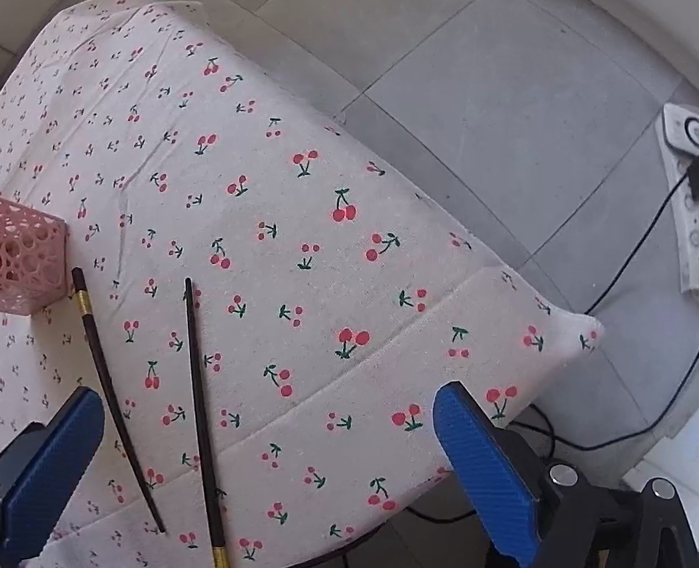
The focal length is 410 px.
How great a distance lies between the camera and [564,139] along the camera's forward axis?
16.71 inches

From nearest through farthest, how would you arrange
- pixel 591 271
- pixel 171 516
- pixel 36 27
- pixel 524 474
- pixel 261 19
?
pixel 524 474, pixel 171 516, pixel 591 271, pixel 261 19, pixel 36 27

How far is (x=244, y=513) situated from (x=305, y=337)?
0.105 metres

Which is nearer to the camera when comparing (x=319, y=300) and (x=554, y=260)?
(x=319, y=300)

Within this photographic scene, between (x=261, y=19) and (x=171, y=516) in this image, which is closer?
(x=171, y=516)

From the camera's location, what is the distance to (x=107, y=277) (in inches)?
9.90

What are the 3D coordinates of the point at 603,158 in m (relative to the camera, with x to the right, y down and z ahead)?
(0.310, -0.143, 0.407)

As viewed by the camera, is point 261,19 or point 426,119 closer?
point 426,119

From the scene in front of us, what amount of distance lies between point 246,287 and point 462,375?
0.393 ft

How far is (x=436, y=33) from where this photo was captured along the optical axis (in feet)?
1.612

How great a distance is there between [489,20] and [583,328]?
49.2cm

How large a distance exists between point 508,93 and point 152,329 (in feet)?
1.557

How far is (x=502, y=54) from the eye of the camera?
46.0 centimetres

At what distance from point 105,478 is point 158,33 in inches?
14.44

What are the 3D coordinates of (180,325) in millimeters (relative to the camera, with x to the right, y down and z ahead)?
(-98, 25, 226)

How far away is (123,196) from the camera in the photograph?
0.842ft

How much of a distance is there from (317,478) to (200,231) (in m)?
0.155

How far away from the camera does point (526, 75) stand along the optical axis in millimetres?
447

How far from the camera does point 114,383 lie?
0.773 ft

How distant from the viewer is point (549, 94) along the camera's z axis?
43.6cm

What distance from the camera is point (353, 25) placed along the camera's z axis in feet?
1.744

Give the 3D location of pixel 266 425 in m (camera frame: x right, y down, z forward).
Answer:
(-0.041, 0.073, 0.201)

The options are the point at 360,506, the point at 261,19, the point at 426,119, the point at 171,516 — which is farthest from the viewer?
the point at 261,19
